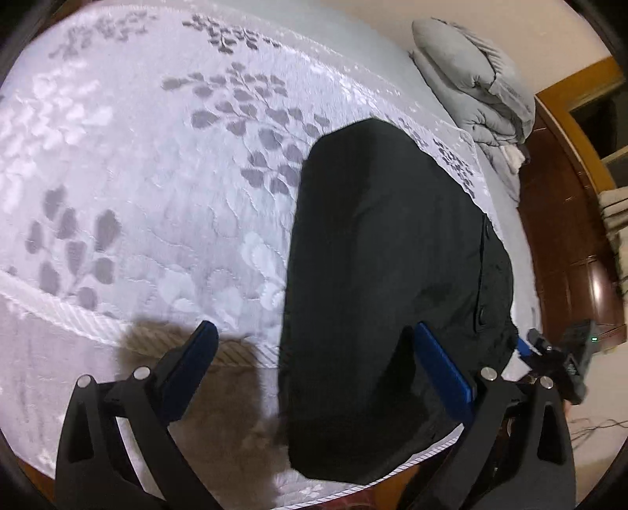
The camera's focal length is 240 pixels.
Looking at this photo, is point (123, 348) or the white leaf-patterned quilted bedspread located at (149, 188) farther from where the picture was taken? The white leaf-patterned quilted bedspread located at (149, 188)
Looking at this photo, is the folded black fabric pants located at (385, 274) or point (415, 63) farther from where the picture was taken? Point (415, 63)
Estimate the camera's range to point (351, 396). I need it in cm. ~10.5 centimeters
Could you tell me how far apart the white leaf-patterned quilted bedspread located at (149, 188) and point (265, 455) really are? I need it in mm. ~196 millimeters
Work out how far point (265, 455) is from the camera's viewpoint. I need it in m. ~0.120 meters
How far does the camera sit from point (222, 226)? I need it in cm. ~15.2 centimeters
